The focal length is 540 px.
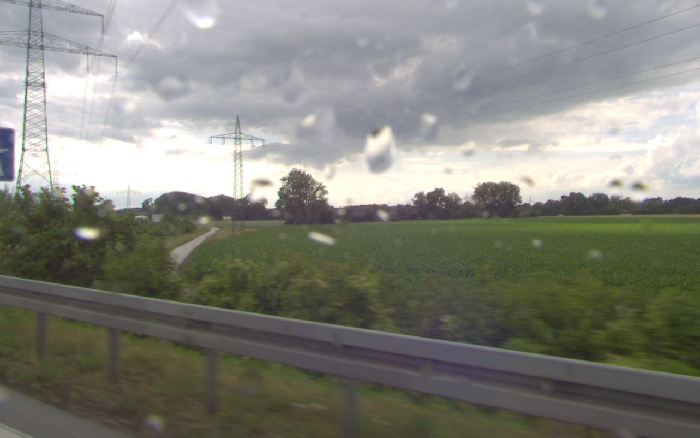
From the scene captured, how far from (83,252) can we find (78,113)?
3.25 metres

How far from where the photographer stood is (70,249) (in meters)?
11.5

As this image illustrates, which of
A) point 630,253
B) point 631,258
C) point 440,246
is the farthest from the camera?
point 440,246

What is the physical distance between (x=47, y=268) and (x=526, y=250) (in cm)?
5111

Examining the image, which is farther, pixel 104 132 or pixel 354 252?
pixel 354 252

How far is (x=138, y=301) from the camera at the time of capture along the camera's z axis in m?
9.81

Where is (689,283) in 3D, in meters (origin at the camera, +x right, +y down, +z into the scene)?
(18.96, 3.46, 28.94)

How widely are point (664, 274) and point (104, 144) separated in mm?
35956

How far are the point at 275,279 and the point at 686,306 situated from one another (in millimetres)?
17589

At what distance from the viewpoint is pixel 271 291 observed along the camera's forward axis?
33.2 ft

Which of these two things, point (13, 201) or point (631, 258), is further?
point (631, 258)

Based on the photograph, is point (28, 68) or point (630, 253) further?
point (630, 253)

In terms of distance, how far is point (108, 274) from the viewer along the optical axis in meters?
9.26

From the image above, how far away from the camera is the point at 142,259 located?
9.52 m

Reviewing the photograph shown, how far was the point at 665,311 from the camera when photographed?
66.8 feet

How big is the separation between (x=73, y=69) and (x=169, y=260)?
12.0ft

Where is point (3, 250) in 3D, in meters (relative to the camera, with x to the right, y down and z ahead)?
(-6.81, 0.59, 11.06)

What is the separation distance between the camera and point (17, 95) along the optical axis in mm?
9152

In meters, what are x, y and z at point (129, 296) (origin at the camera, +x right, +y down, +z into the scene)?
(-3.80, 1.28, 9.63)

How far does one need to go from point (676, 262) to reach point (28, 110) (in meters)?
44.8

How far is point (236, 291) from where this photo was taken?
10833mm

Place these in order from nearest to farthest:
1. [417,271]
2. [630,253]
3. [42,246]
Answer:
[42,246], [417,271], [630,253]

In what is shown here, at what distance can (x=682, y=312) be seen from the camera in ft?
65.8
